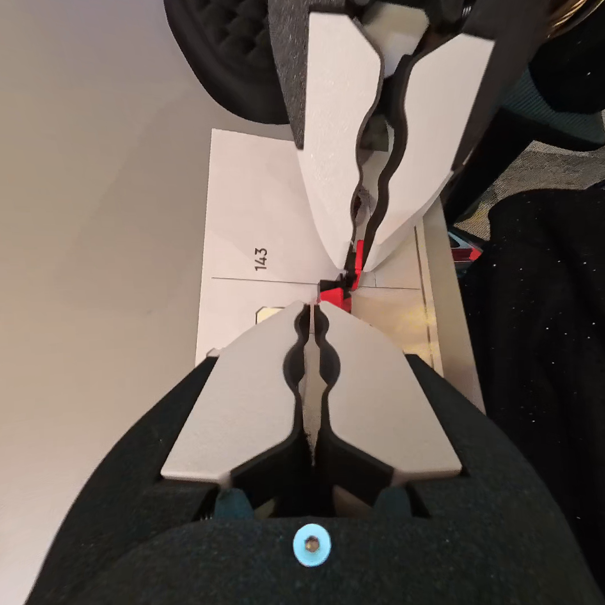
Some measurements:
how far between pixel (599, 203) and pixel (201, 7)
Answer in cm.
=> 31.9 centimeters
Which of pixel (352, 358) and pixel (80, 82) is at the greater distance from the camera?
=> pixel (80, 82)
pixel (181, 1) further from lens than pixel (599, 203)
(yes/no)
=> no
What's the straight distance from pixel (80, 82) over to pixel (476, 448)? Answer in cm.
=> 24.9 centimeters
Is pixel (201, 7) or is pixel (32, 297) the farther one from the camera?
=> pixel (201, 7)
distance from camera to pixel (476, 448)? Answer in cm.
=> 6.5 centimeters
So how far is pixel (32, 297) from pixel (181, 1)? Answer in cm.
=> 18.2 centimeters
